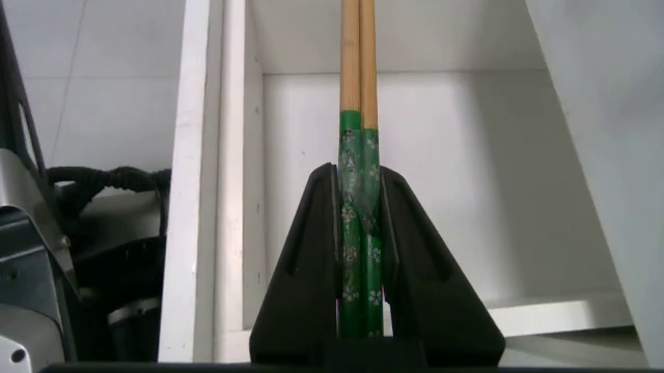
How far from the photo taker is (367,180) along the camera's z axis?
0.335ft

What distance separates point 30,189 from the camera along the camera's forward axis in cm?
25.7

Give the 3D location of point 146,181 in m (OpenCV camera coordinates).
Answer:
(-0.295, -0.006, 0.538)

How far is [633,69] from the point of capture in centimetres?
17.2

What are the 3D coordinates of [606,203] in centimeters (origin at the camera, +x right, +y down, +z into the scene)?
(15.9, 1.0, 19.2)

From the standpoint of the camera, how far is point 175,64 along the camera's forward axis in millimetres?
863

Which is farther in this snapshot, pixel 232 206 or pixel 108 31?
pixel 108 31

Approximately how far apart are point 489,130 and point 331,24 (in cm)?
22.7

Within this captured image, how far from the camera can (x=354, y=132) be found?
4.20 inches

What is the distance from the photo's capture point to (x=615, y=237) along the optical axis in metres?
0.187

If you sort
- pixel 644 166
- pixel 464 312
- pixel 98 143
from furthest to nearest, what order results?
pixel 98 143 > pixel 644 166 > pixel 464 312

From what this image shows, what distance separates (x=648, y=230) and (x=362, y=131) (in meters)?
0.169

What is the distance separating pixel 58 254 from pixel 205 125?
0.176 metres

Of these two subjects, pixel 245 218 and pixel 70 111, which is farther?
pixel 70 111

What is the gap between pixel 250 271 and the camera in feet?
0.829

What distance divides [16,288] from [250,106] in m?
0.224

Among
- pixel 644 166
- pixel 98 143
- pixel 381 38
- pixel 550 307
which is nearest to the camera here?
pixel 644 166

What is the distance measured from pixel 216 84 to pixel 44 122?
32.27 inches

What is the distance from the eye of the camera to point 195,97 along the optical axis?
8.48 inches

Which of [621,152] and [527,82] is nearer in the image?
[621,152]

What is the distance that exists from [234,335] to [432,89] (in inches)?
14.12

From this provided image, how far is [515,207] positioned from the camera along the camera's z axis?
37.6 centimetres

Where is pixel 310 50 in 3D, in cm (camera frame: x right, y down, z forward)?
(-2.2, -14.9, 36.9)
